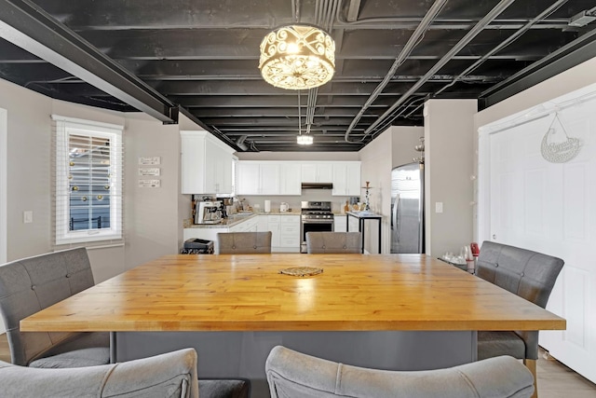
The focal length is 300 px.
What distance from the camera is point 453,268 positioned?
194 cm

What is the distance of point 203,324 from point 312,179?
20.8 ft

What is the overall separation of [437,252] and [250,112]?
325 centimetres

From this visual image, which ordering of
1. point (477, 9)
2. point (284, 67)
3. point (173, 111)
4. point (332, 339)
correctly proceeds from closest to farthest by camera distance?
point (332, 339) → point (284, 67) → point (477, 9) → point (173, 111)

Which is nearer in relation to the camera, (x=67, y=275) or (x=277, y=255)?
(x=67, y=275)

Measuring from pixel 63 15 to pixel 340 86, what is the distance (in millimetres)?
2701

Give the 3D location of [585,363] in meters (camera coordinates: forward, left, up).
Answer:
(2.16, -2.05, -1.17)

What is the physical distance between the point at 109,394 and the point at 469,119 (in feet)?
13.3

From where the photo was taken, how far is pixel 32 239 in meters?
3.12

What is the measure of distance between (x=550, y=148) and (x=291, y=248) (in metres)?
5.32

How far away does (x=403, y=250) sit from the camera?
4035 millimetres

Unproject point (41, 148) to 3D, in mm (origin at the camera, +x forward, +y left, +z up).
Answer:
(3215, 2728, 535)

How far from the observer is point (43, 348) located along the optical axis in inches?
57.9

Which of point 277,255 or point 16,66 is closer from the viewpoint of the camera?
point 277,255

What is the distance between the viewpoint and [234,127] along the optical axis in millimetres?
5594

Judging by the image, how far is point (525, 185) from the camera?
2.76m

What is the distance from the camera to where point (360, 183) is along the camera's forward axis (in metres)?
7.29

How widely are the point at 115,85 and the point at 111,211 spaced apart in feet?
5.75

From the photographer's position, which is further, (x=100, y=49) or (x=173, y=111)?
(x=173, y=111)

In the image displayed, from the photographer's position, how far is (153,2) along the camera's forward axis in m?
2.16

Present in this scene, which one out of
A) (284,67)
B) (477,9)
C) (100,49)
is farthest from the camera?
(100,49)

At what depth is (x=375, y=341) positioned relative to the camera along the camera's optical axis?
1.31 metres

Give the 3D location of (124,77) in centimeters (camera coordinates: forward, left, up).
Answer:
(294, 169, 118)
